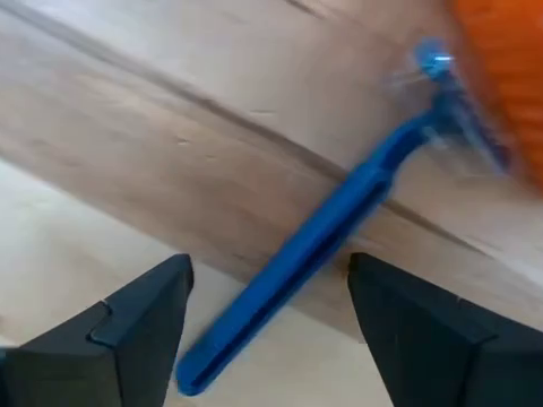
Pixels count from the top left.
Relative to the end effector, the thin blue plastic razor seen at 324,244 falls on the right.
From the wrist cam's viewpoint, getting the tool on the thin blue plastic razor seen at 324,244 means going up.
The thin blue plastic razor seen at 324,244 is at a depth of 3.9 inches.
